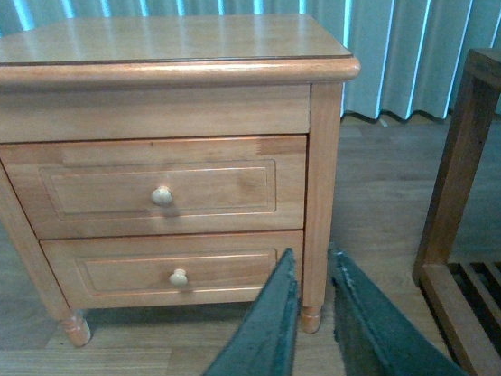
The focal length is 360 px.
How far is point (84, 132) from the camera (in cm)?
41.9
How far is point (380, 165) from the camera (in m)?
1.15
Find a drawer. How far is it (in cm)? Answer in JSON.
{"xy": [183, 185], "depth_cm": 46.5}
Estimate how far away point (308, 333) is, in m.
0.65
